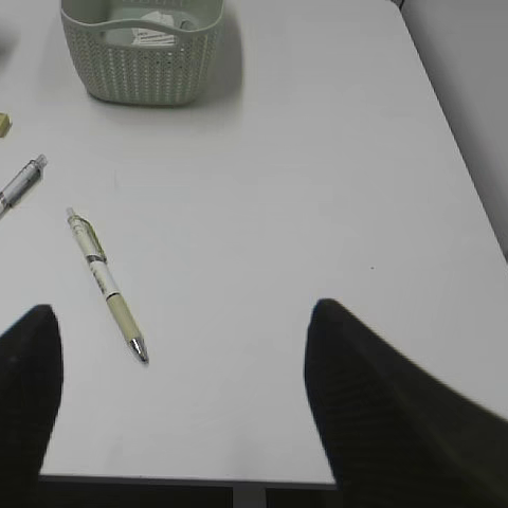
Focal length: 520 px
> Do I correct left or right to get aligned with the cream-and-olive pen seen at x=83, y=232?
left
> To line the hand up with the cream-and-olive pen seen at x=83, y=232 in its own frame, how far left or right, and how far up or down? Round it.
left 3 inches; down 4 inches
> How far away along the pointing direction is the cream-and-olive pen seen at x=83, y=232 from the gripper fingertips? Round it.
about 11 inches
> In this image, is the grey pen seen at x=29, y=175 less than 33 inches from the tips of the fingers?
yes
